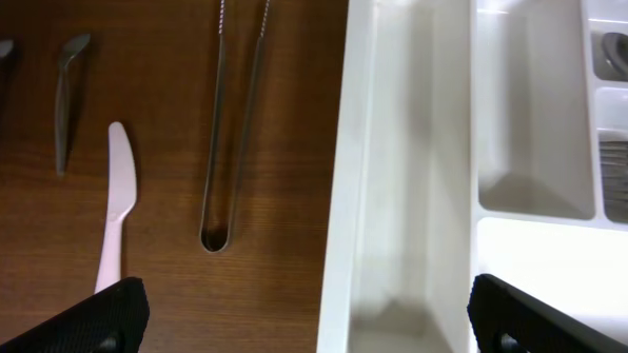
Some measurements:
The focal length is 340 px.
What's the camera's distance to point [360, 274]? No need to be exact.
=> 258 millimetres.
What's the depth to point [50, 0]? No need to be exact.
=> 311 millimetres.
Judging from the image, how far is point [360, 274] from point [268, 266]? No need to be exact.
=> 70 millimetres.
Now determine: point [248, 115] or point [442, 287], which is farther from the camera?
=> Point [248, 115].
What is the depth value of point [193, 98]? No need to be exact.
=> 290 millimetres.
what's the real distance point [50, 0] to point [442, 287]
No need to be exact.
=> 421 millimetres.
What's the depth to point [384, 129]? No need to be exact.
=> 284 millimetres.
